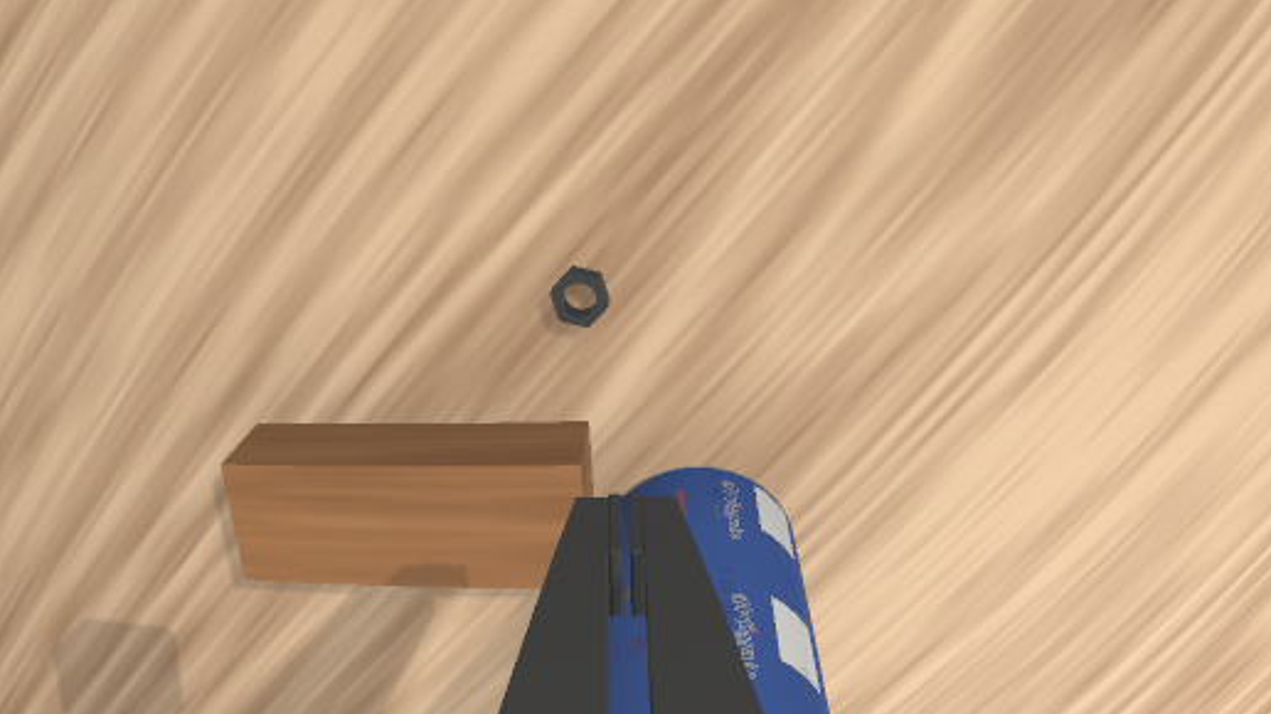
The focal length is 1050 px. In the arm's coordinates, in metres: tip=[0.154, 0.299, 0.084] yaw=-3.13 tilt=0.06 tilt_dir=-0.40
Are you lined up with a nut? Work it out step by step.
Nut: at (572, 311)
Going straight down, the gripper lands at: (644, 311)
Error right in the picture ≈ -0.018 m
Error up in the picture ≈ 0.002 m
Picture right, in the arm's axes = (cos(yaw), sin(yaw)) = (cos(-3.13), sin(-3.13)) = (-1.000, -0.012)
Picture up, in the arm's axes = (-sin(yaw), cos(yaw)) = (0.012, -1.000)
Move = error right × picture right + error up × picture up = -0.018 × (-1.000, -0.012) + 0.002 × (0.012, -1.000) = (0.018, -0.002) m
Target = tip + move = (0.154, 0.299) + (0.018, -0.002) = (0.172, 0.297) m
Length of the move = √(0.018² + (-0.002)²) = 0.018 m
Lined up (within 0.02 m)? 0.018 < 0.02, so yes
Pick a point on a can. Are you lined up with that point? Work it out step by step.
Can: at (767, 641)
Going straight down, the gripper lands at: (644, 311)
Error right in the picture ≈ 0.025 m
Error up in the picture ≈ -0.044 m
Picture right, in the arm's axes = (cos(yaw), sin(yaw)) = (cos(-3.13), sin(-3.13)) = (-1.000, -0.012)
Picture up, in the arm's axes = (-sin(yaw), cos(yaw)) = (0.012, -1.000)
Move = error right × picture right + error up × picture up = 0.025 × (-1.000, -0.012) + (-0.044) × (0.012, -1.000) = (-0.026, 0.044) m
Target = tip + move = (0.154, 0.299) + (-0.026, 0.044) = (0.128, 0.343) m
Length of the move = √((-0.026)² + 0.044²) = 0.051 m
Lined up (within 0.02 m)? 0.051 ≥ 0.02, so no
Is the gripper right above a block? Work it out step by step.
Block: at (405, 501)
Going straight down, the gripper lands at: (644, 311)
Error right in the picture ≈ -0.058 m
Error up in the picture ≈ -0.040 m
Picture right, in the arm's axes = (cos(yaw), sin(yaw)) = (cos(-3.13), sin(-3.13)) = (-1.000, -0.012)
Picture up, in the arm's axes = (-sin(yaw), cos(yaw)) = (0.012, -1.000)
Move = error right × picture right + error up × picture up = -0.058 × (-1.000, -0.012) + (-0.040) × (0.012, -1.000) = (0.058, 0.041) m
Target = tip + move = (0.154, 0.299) + (0.058, 0.041) = (0.212, 0.340) m
Length of the move = √(0.058² + 0.041²) = 0.071 m
Lined up (within 0.02 m)? 0.071 ≥ 0.02, so no
